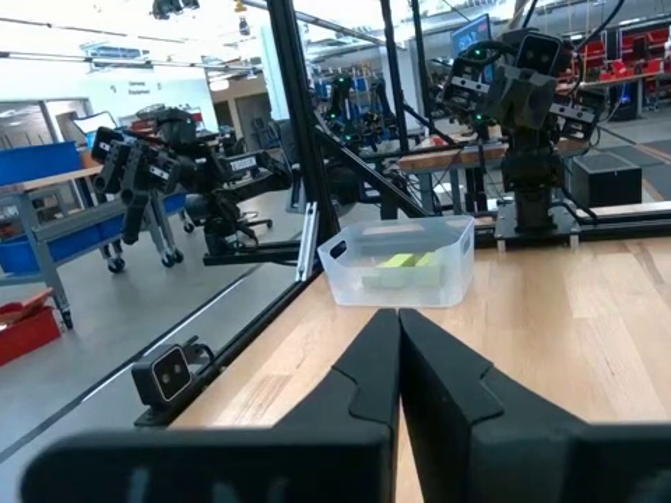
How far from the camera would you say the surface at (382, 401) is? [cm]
6.2 cm
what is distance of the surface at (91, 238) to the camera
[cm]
344.9 cm
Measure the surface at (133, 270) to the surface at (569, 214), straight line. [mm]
4167 mm
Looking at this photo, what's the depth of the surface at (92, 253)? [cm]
506.0 cm
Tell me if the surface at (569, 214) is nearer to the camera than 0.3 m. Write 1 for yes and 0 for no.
0
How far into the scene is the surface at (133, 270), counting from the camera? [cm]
421.8 cm
